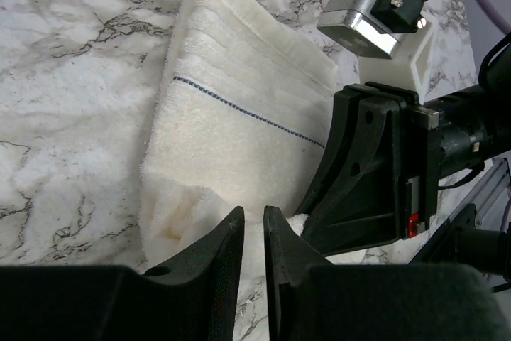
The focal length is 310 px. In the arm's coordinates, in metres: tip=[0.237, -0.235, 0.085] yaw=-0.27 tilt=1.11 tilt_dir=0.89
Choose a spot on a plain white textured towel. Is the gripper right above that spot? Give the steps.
Plain white textured towel: pixel (242, 121)
Going straight down, the gripper lands at: (186, 210)
Error right in the picture ~ 0.034 m
Error up in the picture ~ 0.063 m
Picture right, in the arm's axes = (cos(yaw), sin(yaw)) = (cos(-0.27), sin(-0.27)) = (0.964, -0.267)
Picture up, in the arm's axes = (-sin(yaw), cos(yaw)) = (0.267, 0.964)
Move = error right * picture right + error up * picture up = 0.034 * (0.964, -0.267) + 0.063 * (0.267, 0.964) = (0.050, 0.052) m
New position = tip + move = (0.237, -0.235) + (0.050, 0.052) = (0.287, -0.183) m
Distance to move = sqrt(0.050**2 + 0.052**2) = 0.072 m
Lined up (within 0.02 m)? 0.072 >= 0.02, so no
